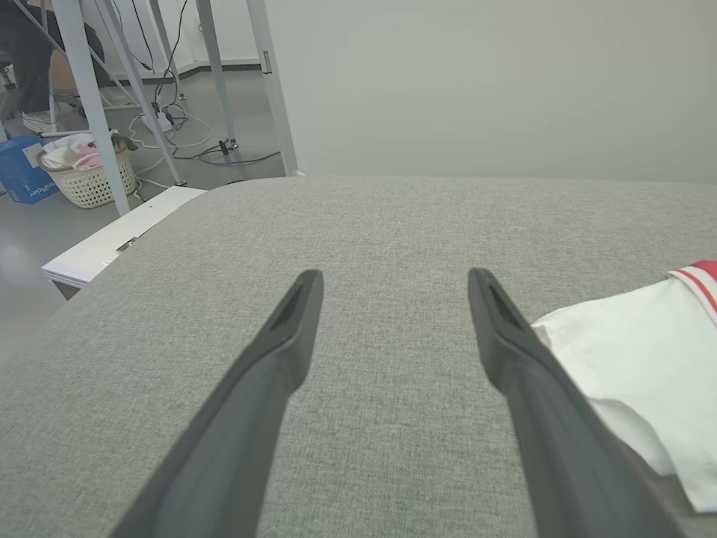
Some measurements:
<question>Nearer to camera: the garment at <650, 373>, or the plain light wall at <538, 82>?</question>
<answer>Closer: the garment</answer>
<question>If I'm looking through this camera, how far away is the spot at <248, 451>?</question>
<answer>It's roughly 6cm from the lens.</answer>
<question>What is the Euclidean distance between the garment at <650, 373> and the spot at <169, 410>?</question>
<answer>It comes to 26cm.</answer>
<question>Checking: how far is the blue box at <15, 169> from my camera right now?</question>
<answer>About 123cm.</answer>
